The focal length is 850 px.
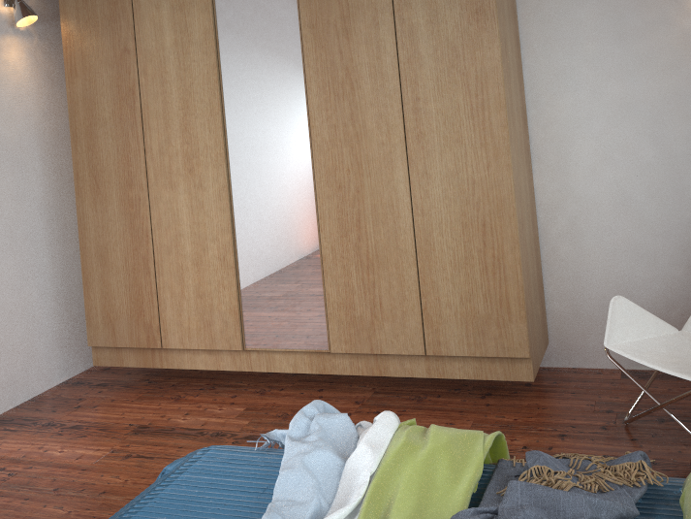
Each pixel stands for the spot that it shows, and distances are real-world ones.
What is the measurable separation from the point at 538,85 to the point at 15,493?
110 inches

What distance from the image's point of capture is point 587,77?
3.89 meters

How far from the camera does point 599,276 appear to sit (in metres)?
4.07

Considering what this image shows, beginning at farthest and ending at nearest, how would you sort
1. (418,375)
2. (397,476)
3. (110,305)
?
(110,305), (418,375), (397,476)

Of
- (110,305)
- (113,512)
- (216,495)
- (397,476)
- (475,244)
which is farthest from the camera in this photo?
(110,305)

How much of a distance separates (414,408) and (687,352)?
1.14 m

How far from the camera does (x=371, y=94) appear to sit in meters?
3.64

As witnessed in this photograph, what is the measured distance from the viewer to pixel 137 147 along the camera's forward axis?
4.09 m

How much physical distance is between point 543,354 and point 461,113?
119 centimetres

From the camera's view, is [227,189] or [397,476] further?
[227,189]

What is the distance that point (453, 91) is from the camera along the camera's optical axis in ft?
11.5

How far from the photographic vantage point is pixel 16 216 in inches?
168

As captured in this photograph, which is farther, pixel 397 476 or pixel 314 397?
pixel 314 397

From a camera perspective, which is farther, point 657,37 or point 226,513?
point 657,37

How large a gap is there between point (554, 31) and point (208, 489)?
8.46 feet

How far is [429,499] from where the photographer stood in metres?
2.19

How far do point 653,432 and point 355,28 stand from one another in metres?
1.98

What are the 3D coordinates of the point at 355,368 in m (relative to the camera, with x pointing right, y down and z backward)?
(0.04, 0.47, -3.96)

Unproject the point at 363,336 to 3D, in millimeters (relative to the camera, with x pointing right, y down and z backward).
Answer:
(79, 326, -3879)

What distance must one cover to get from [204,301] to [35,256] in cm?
99

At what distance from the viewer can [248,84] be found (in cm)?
384

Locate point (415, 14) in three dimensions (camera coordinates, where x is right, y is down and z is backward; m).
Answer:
(0.30, -1.04, -3.50)

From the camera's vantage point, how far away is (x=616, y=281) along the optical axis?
405 cm
